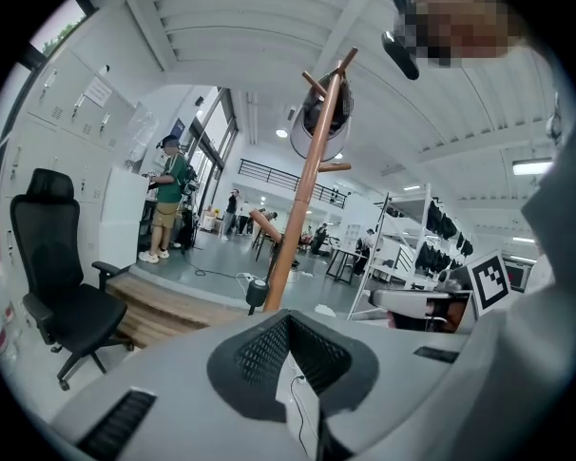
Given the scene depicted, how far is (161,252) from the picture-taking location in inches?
64.74

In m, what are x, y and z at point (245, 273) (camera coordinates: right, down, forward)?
(-0.673, 0.678, 2.168)

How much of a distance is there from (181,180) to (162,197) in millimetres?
322

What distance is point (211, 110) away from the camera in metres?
2.885

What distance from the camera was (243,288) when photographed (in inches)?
67.35

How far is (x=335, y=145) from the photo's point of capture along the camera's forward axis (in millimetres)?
295

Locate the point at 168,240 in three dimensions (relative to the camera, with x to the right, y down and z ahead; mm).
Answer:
(-1696, 125, 1697)

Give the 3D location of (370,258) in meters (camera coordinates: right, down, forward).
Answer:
(1.050, 0.349, 1.657)

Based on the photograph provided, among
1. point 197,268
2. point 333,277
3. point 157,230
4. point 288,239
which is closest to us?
point 288,239

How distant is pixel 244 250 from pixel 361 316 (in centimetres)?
290.2

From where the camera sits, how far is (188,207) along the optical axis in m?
1.706

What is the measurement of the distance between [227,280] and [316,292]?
4.637ft

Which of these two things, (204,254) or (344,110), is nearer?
(344,110)

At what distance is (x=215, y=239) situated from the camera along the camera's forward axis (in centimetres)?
373.9

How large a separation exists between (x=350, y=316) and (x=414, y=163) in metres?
2.631

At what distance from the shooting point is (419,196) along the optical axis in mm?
1194

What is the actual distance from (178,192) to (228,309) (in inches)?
60.02

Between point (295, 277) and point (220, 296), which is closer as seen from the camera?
point (220, 296)

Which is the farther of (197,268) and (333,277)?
(333,277)

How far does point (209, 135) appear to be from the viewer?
11.107 ft

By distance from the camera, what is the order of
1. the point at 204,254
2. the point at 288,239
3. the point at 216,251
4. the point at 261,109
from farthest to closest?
the point at 261,109
the point at 216,251
the point at 204,254
the point at 288,239

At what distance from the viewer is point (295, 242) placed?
0.282 metres

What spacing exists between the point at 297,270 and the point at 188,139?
13.194 ft
